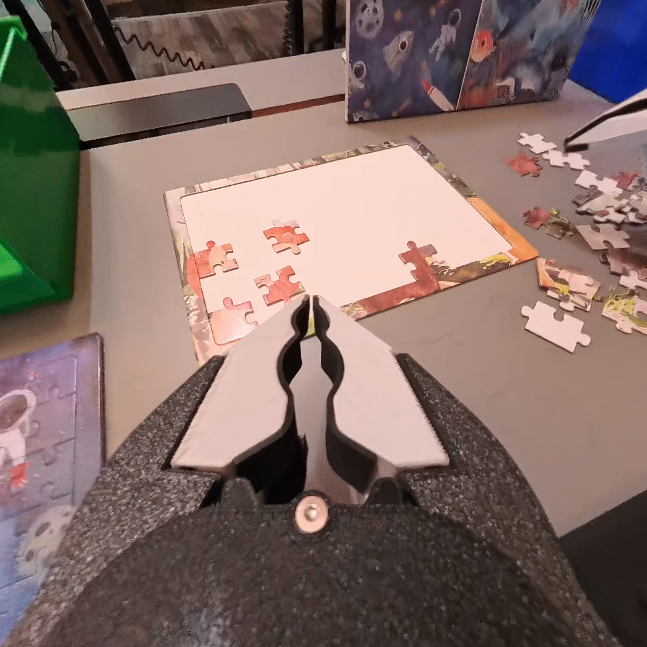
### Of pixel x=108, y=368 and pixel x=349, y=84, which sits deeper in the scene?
That's pixel x=349, y=84.

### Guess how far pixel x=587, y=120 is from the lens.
About 15.3 inches from the camera.

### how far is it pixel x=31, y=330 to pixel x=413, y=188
~14.3 inches

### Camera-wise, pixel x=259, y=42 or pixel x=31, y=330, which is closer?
I'd say pixel x=31, y=330.

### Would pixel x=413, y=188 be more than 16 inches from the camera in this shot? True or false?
false

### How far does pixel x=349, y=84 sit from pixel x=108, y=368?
Straight line: 15.5 inches.

